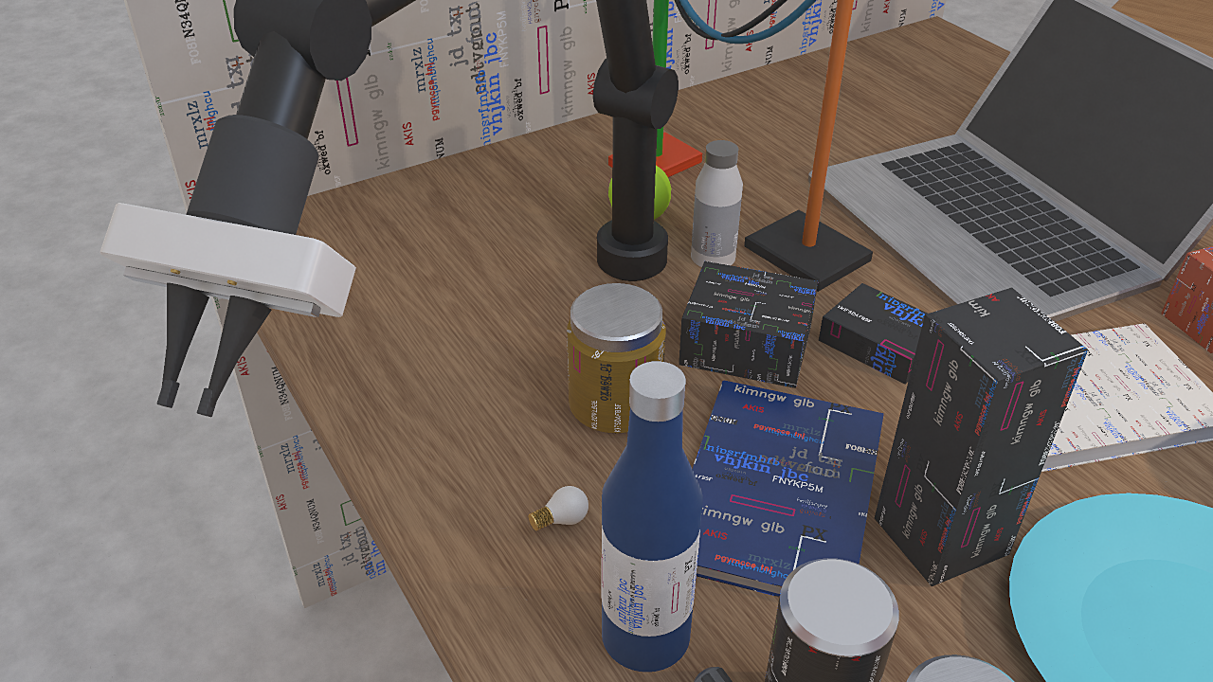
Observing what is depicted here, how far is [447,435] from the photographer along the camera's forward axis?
0.87m

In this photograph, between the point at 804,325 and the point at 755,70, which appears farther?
the point at 755,70

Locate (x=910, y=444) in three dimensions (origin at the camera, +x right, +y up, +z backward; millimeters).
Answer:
(207, -71, -730)

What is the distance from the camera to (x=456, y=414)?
0.89m

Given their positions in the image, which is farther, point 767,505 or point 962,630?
point 767,505

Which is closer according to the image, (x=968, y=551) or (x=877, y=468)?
(x=968, y=551)

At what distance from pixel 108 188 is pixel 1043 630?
7.256 ft

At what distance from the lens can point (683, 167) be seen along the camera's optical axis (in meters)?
1.18

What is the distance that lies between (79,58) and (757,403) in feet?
8.60

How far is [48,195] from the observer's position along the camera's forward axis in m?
2.33

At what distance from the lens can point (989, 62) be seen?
1.40 meters

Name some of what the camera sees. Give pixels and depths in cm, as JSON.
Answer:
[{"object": "box", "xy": [975, 431], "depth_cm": 66.0}, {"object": "bottle", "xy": [650, 529], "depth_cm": 61.1}]

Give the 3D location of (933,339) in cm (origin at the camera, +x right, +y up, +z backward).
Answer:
(20.6, 0.1, -67.4)

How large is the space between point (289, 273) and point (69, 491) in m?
1.33

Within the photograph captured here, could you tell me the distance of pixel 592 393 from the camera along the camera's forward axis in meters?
0.84

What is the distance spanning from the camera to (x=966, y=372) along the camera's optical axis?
65.3 cm

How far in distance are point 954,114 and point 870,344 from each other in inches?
19.67

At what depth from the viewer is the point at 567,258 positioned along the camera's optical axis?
105.8cm
